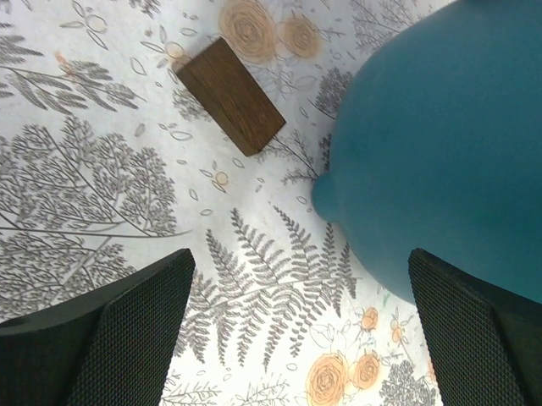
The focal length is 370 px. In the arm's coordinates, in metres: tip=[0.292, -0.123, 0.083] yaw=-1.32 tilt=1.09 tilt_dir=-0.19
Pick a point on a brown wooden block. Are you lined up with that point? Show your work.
Brown wooden block: at (219, 82)
Where the gripper would land if lowered straight down: (220, 245)
Error right in the picture: about -0.010 m
Error up in the picture: about 0.087 m
Picture right, in the arm's axes = (cos(yaw), sin(yaw)) = (cos(-1.32), sin(-1.32)) = (0.248, -0.969)
Picture up, in the arm's axes = (-sin(yaw), cos(yaw)) = (0.969, 0.248)
Move = error right * picture right + error up * picture up = -0.010 * (0.248, -0.969) + 0.087 * (0.969, 0.248) = (0.082, 0.031) m
Goal = tip + move = (0.292, -0.123) + (0.082, 0.031) = (0.374, -0.092) m
Distance to move = sqrt(0.082^2 + 0.031^2) = 0.088 m
Lined up (within 0.02 m)? 0.088 >= 0.02, so no
